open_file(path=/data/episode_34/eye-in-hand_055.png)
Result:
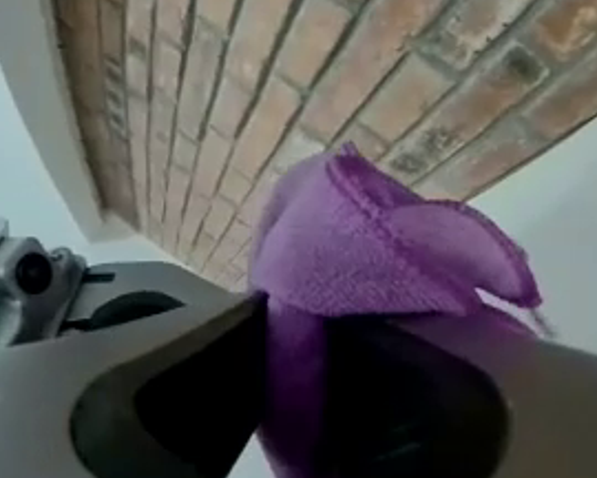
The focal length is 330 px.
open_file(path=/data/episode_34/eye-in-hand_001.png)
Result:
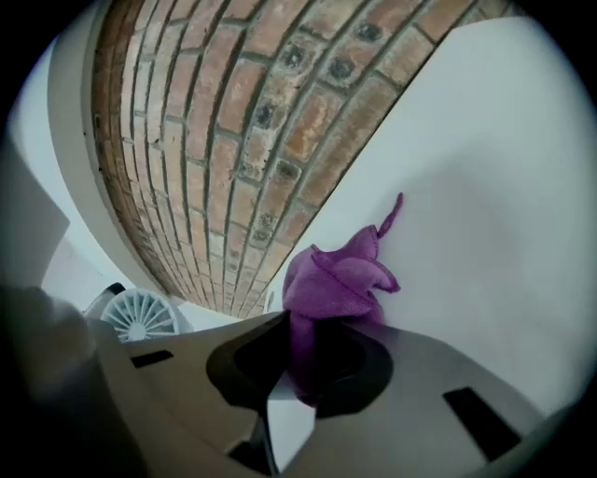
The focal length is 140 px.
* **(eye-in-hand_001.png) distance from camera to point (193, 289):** 70.9 centimeters
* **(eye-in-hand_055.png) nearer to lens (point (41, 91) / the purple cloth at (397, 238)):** the purple cloth at (397, 238)
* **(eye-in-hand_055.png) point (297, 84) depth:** 35.8 centimeters
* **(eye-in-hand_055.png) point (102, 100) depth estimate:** 58.7 centimeters
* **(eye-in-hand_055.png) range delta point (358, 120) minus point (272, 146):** -11.0 centimeters
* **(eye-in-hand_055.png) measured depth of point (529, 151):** 30.1 centimeters
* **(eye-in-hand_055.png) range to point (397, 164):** 40.1 centimeters
